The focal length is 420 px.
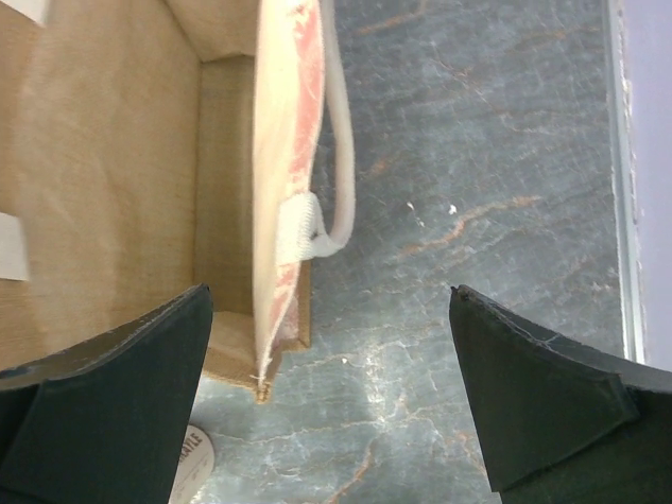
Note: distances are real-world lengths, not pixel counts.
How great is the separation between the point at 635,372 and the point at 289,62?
0.835 ft

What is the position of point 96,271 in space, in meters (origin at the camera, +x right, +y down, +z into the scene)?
(-0.172, 0.014, 0.293)

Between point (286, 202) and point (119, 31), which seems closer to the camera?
point (286, 202)

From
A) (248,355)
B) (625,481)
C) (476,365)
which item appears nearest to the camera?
(625,481)

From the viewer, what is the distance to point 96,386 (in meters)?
0.076

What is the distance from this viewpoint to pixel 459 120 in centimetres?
47.6

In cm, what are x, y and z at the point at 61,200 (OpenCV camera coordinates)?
(-18.3, -3.5, 27.2)

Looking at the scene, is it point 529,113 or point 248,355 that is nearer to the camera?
point 248,355

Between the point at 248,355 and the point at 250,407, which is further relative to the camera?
the point at 250,407

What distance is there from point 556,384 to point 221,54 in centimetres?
47.5

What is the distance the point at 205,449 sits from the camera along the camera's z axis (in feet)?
1.374

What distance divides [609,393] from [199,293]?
0.373ft

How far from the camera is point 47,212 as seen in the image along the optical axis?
0.854 ft

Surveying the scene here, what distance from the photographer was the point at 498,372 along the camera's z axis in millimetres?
108

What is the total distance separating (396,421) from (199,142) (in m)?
0.376

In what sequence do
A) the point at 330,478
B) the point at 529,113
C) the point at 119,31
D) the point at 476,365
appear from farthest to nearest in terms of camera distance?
1. the point at 529,113
2. the point at 330,478
3. the point at 119,31
4. the point at 476,365

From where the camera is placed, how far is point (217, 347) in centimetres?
23.1

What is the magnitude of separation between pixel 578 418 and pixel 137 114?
387 millimetres

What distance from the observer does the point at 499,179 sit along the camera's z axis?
46.7 cm

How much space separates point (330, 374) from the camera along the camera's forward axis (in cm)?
44.5

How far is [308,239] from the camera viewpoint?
0.219 metres

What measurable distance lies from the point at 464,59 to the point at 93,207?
0.422 meters

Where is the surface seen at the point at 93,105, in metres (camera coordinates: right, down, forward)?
(-0.179, -0.108, 0.304)
